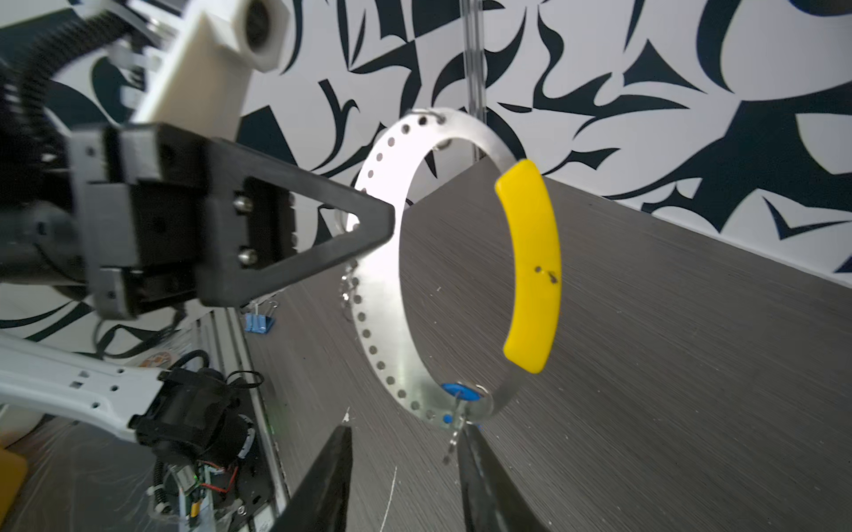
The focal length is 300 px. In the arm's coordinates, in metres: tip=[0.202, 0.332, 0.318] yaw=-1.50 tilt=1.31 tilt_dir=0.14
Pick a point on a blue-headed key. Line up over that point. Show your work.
Blue-headed key: pixel (459, 391)
Spot straight below the gripper: below the picture
Error right in the picture ≈ 0.017 m
Error up in the picture ≈ 0.030 m
Picture right, in the arm's axes = (cos(yaw), sin(yaw)) = (cos(-1.50), sin(-1.50)) = (0.071, -0.997)
Picture up, in the arm's axes = (-sin(yaw), cos(yaw)) = (0.997, 0.071)
Move = error right · picture right + error up · picture up = 0.017 · (0.071, -0.997) + 0.030 · (0.997, 0.071) = (0.031, -0.015) m
Target = tip + move = (0.202, 0.332) + (0.031, -0.015) = (0.233, 0.317) m
Length of the move = √(0.031² + (-0.015)²) = 0.034 m
Lined up already (within 0.02 m)? 0.034 ≥ 0.02, so no
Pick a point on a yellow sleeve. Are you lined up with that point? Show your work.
Yellow sleeve: pixel (530, 267)
Spot straight below the gripper: below the picture
Error right in the picture ≈ 0.056 m
Error up in the picture ≈ 0.054 m
Picture right, in the arm's axes = (cos(yaw), sin(yaw)) = (cos(-1.50), sin(-1.50)) = (0.071, -0.997)
Picture up, in the arm's axes = (-sin(yaw), cos(yaw)) = (0.997, 0.071)
Move = error right · picture right + error up · picture up = 0.056 · (0.071, -0.997) + 0.054 · (0.997, 0.071) = (0.058, -0.052) m
Target = tip + move = (0.202, 0.332) + (0.058, -0.052) = (0.260, 0.280) m
Length of the move = √(0.058² + (-0.052)²) = 0.078 m
Lined up (within 0.02 m)? 0.078 ≥ 0.02, so no
